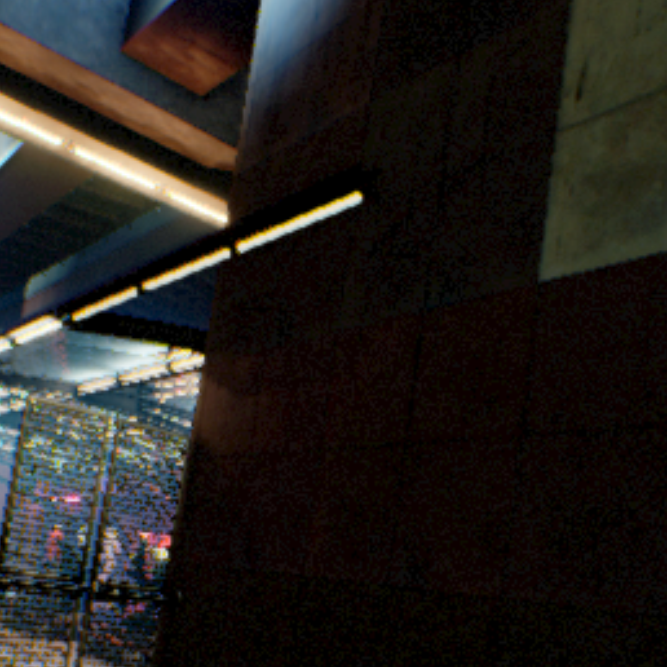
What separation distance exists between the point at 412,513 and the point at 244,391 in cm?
400

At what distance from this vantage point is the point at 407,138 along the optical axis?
10.5m

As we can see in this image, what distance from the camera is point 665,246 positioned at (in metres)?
7.18

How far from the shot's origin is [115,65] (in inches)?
771

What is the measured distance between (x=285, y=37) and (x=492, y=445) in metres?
8.25

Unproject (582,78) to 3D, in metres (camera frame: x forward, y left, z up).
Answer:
(8.58, -2.39, 2.31)

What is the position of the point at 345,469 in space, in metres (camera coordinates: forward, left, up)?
(9.47, -0.14, -1.62)

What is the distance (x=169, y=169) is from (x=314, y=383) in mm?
12668

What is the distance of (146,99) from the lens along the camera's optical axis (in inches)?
785

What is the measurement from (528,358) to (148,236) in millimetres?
30087

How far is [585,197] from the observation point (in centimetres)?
805

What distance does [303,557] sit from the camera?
9552mm

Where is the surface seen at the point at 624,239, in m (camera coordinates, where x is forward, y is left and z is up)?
(7.54, -2.55, 0.75)

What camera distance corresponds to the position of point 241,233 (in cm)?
930

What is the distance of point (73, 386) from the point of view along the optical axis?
20423 mm

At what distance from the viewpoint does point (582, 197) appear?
26.5 ft
